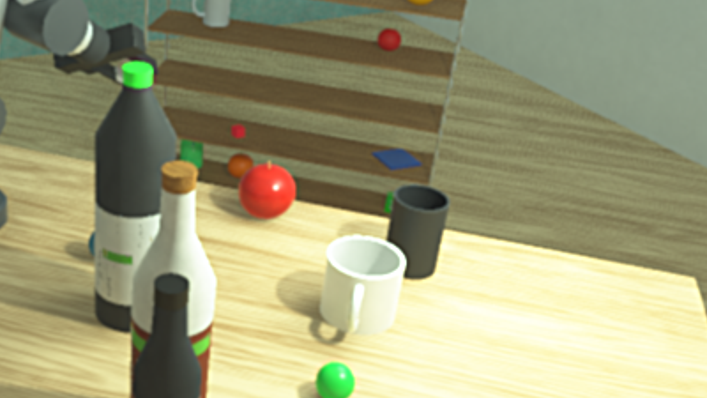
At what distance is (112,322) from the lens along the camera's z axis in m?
1.05

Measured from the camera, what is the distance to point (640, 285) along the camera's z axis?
4.275ft

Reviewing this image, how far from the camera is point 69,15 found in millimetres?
1094

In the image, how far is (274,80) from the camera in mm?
2544

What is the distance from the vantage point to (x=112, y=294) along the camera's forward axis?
1027 mm

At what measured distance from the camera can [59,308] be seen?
1.07 meters

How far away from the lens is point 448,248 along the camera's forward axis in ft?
4.32

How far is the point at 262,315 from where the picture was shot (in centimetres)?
111.9
